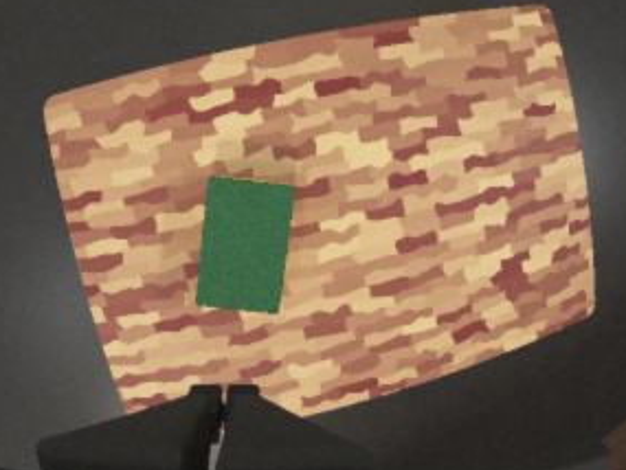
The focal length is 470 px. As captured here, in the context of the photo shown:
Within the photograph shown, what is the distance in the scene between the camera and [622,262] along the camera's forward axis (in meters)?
0.497

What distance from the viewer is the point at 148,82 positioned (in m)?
0.382

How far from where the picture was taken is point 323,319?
0.442m

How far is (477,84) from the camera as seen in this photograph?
43.1 cm

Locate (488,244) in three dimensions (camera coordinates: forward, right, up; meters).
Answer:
(0.458, 0.179, -0.013)

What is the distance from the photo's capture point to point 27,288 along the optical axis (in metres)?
0.393

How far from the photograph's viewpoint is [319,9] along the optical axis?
397 mm

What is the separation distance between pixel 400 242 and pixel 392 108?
12.5 cm

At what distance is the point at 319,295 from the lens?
0.437 meters

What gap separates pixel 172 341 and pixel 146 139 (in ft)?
0.619

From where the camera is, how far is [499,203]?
0.453 metres

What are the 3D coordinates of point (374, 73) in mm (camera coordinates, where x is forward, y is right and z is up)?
(413, 58, 147)

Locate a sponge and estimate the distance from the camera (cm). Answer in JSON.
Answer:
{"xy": [244, 244], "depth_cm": 37.8}
